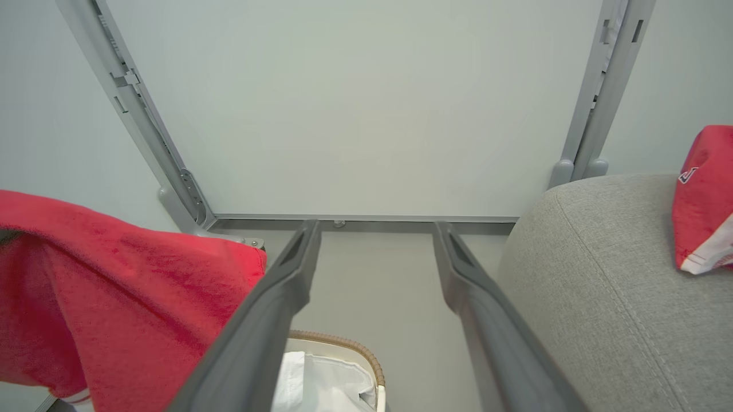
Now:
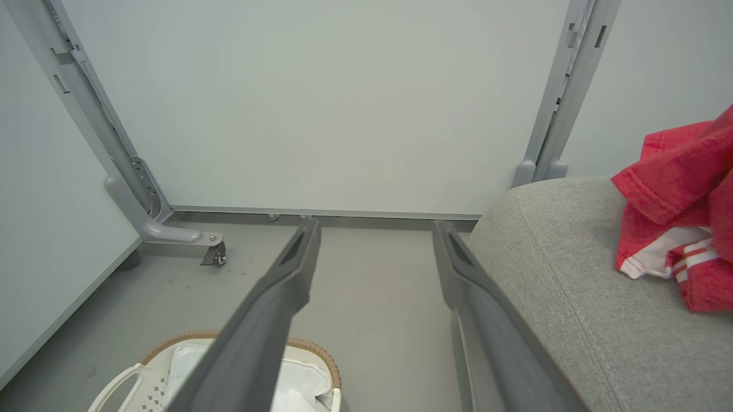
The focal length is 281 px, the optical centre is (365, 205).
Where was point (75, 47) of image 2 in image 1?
[131, 70]
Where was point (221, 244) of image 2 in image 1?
[262, 249]
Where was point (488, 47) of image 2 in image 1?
[520, 48]
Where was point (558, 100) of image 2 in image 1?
[594, 98]
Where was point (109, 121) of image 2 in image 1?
[160, 137]
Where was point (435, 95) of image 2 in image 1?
[467, 99]
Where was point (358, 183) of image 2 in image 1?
[390, 188]
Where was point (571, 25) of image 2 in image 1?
[606, 21]
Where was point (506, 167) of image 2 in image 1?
[541, 168]
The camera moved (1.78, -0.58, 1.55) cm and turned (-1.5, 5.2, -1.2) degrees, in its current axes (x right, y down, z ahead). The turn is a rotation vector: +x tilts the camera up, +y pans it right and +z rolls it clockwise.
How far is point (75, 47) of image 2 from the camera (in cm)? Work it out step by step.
Match in image 1: (131, 70)
Lens distortion: too large to triangulate
Depth by eye ≈ 54.8 cm
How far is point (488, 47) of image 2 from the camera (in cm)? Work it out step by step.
Match in image 1: (520, 48)
Lens distortion: small
Corrected for the turn = (520, 48) rotated by (1.5, -5.2, 1.2) degrees = (493, 48)
Shift in x = 493 - 488 = 5 px, too small to triangulate
Depth by eye ≈ 49.8 cm
